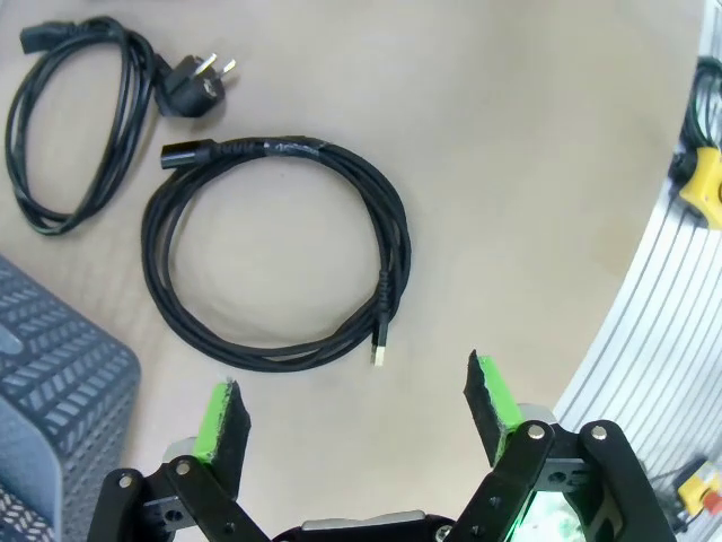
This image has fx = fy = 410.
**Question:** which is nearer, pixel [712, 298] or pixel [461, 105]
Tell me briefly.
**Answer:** Going with pixel [461, 105].

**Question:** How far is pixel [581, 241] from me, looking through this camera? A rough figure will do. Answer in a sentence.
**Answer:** That's 10 in.

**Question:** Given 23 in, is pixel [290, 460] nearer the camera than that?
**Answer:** Yes.

